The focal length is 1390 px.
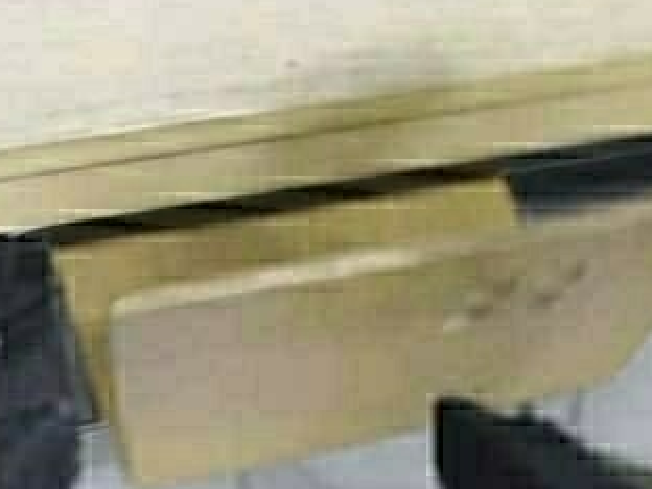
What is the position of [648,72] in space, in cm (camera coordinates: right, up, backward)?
(16.7, 8.9, -73.5)

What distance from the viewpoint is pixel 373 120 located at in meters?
0.71

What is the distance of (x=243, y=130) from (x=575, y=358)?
26.9cm

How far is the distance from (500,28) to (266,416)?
25.4 cm

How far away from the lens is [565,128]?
718 millimetres

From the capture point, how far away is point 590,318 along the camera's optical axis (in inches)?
29.91

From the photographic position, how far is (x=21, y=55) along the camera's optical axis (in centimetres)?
69.3

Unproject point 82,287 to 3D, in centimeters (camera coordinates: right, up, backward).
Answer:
(-17.5, -3.1, -98.8)

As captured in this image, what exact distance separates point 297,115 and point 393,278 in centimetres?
12.8

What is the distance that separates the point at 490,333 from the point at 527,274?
85mm

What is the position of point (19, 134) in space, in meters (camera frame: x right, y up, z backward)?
(-0.147, 0.053, -0.666)

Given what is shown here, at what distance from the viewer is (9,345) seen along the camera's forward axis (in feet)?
4.39

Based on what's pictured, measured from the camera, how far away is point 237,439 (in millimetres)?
837

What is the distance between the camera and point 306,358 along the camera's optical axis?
702 mm

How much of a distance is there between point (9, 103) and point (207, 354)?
0.509ft

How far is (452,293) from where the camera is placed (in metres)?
0.65

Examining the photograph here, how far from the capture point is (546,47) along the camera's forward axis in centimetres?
73.2

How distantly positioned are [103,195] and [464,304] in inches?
7.60
